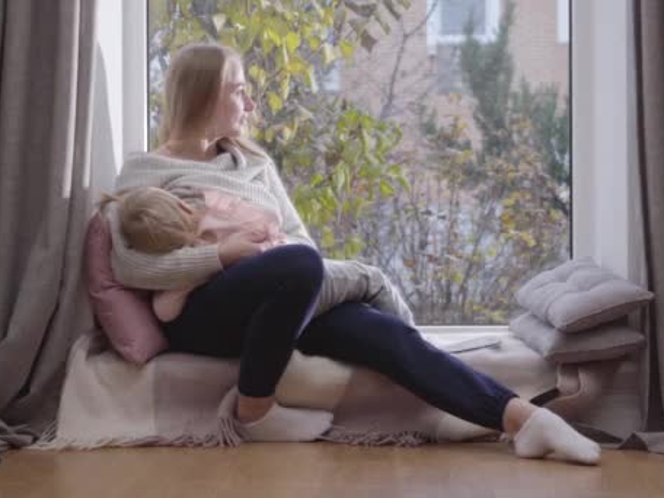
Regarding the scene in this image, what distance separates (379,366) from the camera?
2.28 m

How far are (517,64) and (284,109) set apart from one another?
0.70 meters

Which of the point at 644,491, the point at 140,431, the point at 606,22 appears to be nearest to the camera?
the point at 644,491

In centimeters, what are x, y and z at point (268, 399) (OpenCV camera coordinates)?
(-14, 34, 223)

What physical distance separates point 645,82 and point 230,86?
1.01m

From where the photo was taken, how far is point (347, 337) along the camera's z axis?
2.32 metres

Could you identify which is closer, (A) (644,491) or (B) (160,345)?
(A) (644,491)

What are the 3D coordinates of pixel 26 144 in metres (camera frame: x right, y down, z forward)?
(-0.74, -0.25, 2.41)

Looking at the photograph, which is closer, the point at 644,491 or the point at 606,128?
the point at 644,491

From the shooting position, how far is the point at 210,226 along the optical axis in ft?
7.73

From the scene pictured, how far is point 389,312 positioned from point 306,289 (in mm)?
373

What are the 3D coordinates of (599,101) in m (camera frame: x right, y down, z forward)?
(0.76, -0.42, 2.83)

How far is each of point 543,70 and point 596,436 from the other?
115cm

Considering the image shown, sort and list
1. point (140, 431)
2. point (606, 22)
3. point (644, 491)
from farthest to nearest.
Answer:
point (606, 22) → point (140, 431) → point (644, 491)

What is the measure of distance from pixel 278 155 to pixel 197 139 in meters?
0.48

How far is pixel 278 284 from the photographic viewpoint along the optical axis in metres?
2.17

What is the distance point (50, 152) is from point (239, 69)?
52 cm

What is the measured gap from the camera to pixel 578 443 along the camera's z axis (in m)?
2.03

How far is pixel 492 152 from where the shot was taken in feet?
9.68

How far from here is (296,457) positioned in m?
2.09

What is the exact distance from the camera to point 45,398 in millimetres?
2394

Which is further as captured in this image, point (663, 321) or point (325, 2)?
point (325, 2)

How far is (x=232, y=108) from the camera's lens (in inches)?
99.8
